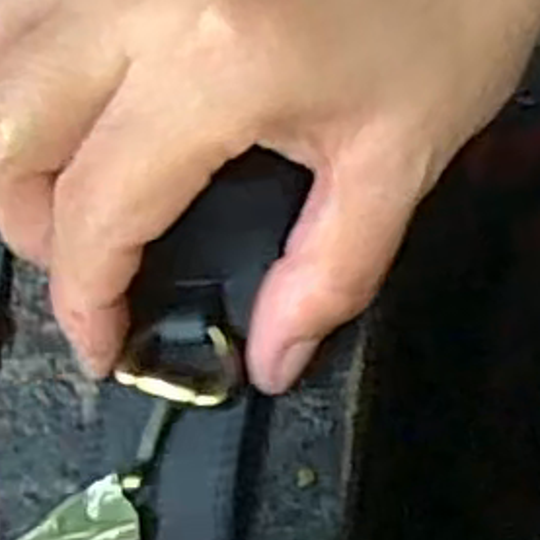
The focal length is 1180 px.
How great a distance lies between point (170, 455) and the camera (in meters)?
0.24

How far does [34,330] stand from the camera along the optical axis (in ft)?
0.85

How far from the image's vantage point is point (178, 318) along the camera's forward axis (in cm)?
25.0

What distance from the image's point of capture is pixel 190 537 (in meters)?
0.24

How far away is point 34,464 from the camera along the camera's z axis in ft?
0.82

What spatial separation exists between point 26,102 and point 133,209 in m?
0.03

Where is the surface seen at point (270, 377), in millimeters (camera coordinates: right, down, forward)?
(0, 22, 245)

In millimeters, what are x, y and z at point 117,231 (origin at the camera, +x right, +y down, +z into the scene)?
(-28, -7, 218)

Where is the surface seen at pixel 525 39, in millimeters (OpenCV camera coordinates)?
(49, -44, 229)

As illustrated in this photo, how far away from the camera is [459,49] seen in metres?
0.22

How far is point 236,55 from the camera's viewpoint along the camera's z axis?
0.670 ft

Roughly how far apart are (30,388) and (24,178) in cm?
5.3

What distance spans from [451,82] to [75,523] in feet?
0.38

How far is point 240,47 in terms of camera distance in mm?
204

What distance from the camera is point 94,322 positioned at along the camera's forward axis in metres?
0.23
